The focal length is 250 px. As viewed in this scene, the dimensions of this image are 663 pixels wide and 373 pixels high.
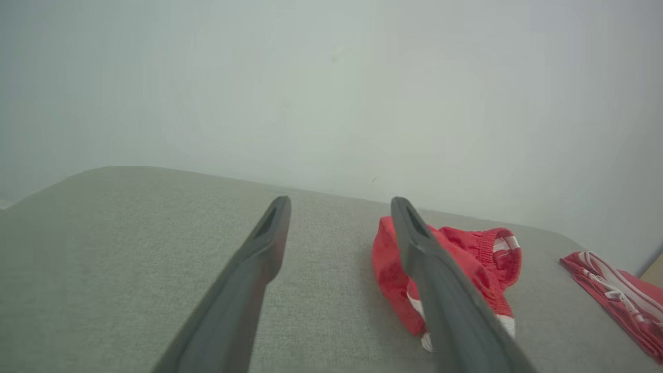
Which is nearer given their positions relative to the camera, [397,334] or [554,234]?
[397,334]

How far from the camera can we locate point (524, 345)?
24.9 centimetres

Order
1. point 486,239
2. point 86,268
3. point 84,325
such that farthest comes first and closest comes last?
point 486,239
point 86,268
point 84,325

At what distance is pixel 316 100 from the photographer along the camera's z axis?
1.879 feet

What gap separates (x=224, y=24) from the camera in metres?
0.496

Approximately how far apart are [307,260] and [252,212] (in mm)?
118

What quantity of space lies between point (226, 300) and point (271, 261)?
0.069ft

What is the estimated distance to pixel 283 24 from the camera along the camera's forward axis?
50.7 cm

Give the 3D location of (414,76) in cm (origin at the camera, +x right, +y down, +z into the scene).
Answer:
(19.7, -23.6, 57.2)

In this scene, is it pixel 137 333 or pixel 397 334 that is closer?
pixel 137 333

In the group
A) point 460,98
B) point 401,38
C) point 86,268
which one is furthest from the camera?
point 460,98

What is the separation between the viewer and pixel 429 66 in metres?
0.566

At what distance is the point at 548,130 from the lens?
26.03 inches

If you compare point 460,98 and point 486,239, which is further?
point 460,98

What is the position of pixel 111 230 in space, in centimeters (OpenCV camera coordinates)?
(-24.1, 5.7, 27.2)

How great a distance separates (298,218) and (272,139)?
0.293 meters

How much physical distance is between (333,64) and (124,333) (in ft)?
1.784

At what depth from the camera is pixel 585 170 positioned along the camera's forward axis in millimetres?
727

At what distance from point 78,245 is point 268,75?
0.434 metres

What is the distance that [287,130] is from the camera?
1.946 feet

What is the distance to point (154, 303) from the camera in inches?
8.21

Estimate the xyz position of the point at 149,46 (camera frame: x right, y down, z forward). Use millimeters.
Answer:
(-364, -271, 498)

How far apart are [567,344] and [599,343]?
57 millimetres
